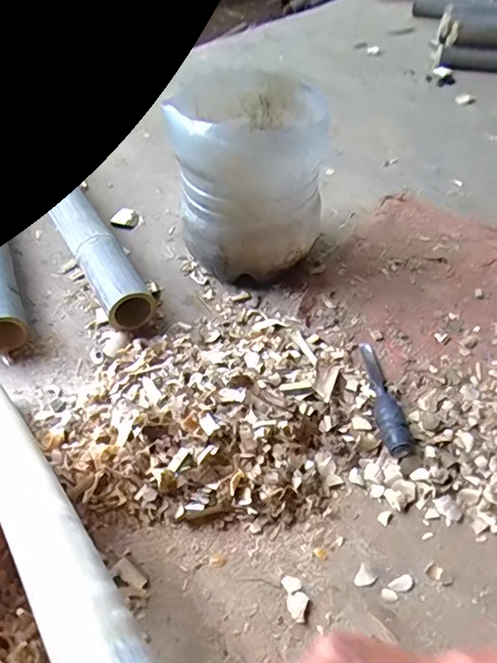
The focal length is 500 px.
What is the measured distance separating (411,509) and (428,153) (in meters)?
1.062

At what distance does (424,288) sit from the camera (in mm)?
843

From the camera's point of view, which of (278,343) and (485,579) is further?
(278,343)

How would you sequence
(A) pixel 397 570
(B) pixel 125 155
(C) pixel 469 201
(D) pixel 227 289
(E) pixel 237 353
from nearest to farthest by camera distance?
(A) pixel 397 570 → (E) pixel 237 353 → (D) pixel 227 289 → (C) pixel 469 201 → (B) pixel 125 155

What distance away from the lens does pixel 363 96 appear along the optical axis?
59.44 inches

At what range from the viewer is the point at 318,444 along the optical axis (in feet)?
2.100

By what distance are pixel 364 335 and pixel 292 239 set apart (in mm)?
188

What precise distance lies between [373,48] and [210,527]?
67.73 inches

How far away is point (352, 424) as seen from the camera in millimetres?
658

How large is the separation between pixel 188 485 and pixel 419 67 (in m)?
1.597

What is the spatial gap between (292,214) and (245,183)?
95 millimetres

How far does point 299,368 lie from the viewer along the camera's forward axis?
2.377ft

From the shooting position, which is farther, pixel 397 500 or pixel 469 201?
pixel 469 201

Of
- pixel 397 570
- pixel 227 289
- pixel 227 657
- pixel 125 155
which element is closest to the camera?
pixel 227 657

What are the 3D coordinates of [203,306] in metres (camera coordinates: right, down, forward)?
(-0.074, -0.041, 0.824)

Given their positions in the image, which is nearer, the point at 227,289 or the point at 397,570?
the point at 397,570

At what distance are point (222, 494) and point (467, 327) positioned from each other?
0.457 metres

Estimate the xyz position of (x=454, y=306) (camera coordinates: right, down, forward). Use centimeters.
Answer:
(33.2, -4.1, 81.0)

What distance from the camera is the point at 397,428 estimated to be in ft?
2.038

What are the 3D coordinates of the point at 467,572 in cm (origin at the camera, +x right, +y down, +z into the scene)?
(23.6, 26.0, 54.1)

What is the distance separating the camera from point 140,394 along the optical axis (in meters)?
0.663

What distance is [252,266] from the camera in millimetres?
800

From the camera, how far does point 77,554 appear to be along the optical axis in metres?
0.399
